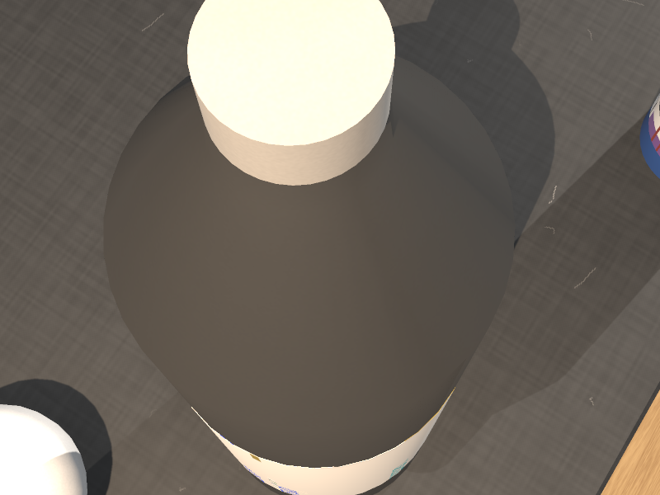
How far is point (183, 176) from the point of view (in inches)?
7.41

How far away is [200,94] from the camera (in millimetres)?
154

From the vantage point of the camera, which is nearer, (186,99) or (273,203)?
(273,203)

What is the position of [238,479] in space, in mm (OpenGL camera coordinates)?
(-38, -95, -443)

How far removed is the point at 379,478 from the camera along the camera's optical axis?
372mm

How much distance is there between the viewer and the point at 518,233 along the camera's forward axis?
1.552 feet

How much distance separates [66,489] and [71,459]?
0.042 ft

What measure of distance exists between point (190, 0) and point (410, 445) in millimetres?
274

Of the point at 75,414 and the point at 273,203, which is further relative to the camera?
the point at 75,414

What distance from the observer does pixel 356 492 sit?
39.5 centimetres

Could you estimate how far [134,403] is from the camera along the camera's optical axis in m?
0.453

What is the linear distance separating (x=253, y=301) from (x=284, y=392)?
25mm

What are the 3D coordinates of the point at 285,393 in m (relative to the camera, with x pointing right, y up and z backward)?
(-0.009, -0.028, -0.210)

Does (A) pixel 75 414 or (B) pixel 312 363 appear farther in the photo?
(A) pixel 75 414

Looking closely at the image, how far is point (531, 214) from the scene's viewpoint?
476 millimetres

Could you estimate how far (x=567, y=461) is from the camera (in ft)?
1.456

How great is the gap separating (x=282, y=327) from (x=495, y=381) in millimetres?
273

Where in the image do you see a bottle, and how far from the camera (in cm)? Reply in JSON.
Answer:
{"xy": [309, 241], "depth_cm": 18.0}
